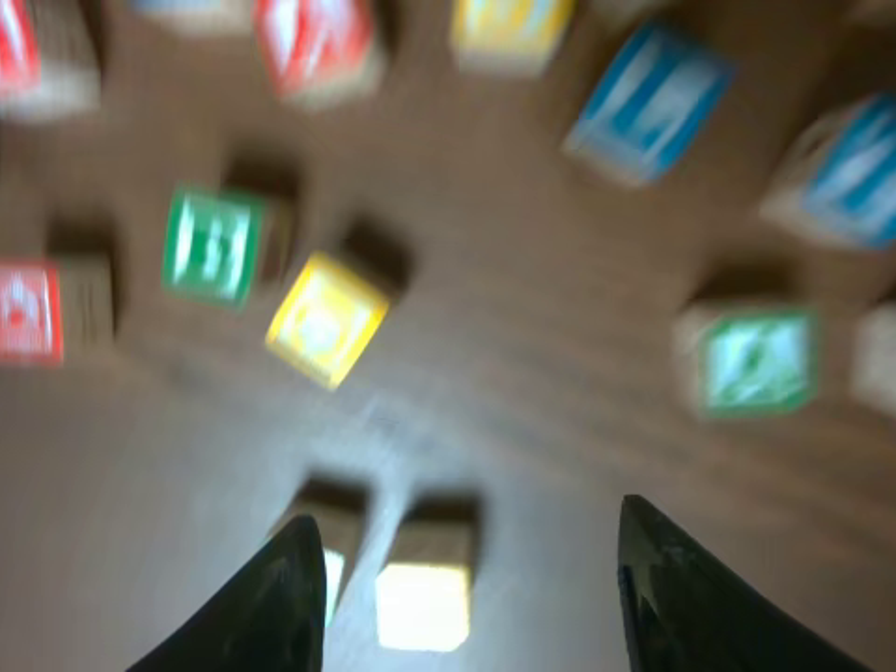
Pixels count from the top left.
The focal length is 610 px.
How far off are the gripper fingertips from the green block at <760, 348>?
13.2 centimeters.
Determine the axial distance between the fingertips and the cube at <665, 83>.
11.4 centimeters.
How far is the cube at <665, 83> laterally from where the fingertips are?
Right: 6.0 centimeters.
